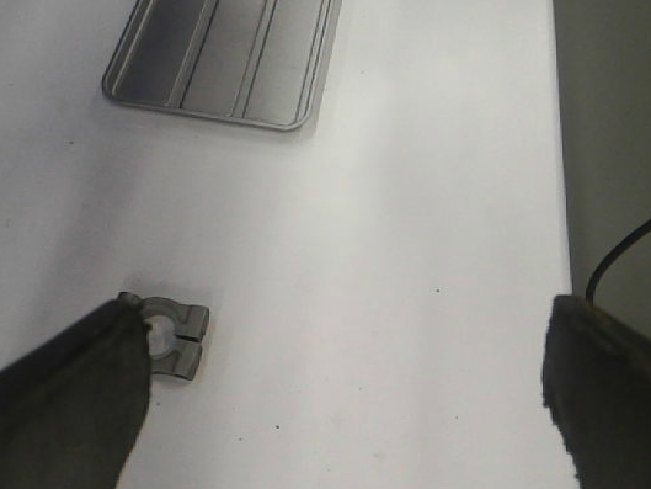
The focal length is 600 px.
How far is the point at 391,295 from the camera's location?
36.5cm

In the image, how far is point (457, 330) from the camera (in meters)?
0.36

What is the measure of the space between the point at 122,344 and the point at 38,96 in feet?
1.24

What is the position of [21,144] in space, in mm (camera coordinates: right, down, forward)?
(-198, -66, 399)

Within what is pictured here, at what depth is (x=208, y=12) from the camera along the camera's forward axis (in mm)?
454

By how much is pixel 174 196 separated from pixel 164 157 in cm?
3.2

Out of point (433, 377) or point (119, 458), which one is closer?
point (119, 458)

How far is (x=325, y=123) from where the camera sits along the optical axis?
0.42 metres

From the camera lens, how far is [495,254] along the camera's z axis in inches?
14.91

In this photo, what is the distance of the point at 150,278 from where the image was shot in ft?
1.19

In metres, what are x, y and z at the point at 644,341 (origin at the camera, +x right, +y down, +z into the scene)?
(0.047, 0.014, 0.089)

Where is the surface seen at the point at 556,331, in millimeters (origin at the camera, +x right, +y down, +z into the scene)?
(41, 15, 107)

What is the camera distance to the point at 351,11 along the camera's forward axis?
465 millimetres

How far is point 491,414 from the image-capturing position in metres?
0.34

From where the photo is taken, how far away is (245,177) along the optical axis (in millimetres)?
396

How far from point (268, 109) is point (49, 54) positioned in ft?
0.54

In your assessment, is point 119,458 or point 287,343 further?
point 287,343

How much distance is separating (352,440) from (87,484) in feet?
0.83

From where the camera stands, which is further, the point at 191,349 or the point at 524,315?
the point at 524,315

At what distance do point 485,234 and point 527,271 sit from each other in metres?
0.03

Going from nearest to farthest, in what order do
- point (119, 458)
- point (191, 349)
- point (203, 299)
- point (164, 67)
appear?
point (119, 458) < point (191, 349) < point (203, 299) < point (164, 67)

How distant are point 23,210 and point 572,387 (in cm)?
36.0

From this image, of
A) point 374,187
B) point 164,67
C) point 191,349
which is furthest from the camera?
point 164,67
